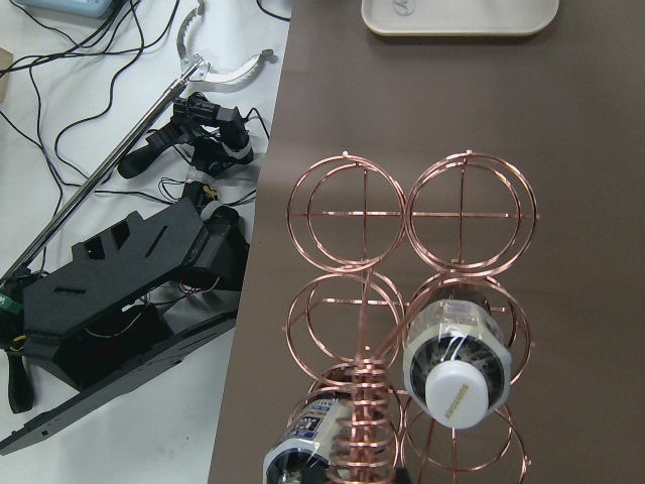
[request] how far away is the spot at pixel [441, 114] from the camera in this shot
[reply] 0.541 m
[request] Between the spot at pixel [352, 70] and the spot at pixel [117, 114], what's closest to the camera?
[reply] The spot at pixel [352, 70]
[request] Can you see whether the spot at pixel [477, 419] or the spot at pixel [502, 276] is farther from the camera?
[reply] The spot at pixel [502, 276]
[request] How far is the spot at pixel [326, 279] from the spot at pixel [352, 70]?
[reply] 0.257 m
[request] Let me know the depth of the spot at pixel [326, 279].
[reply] 0.555 m
